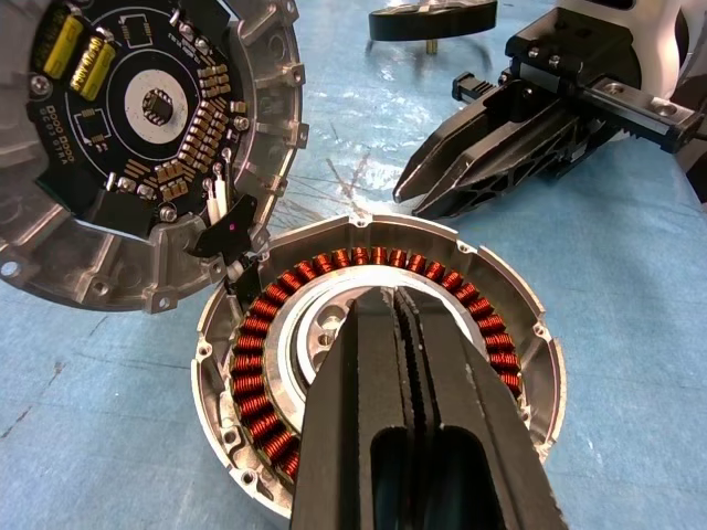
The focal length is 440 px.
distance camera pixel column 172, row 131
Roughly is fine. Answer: approximately 10 cm
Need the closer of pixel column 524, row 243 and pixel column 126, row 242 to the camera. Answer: pixel column 126, row 242
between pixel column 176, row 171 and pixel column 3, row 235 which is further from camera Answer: pixel column 176, row 171
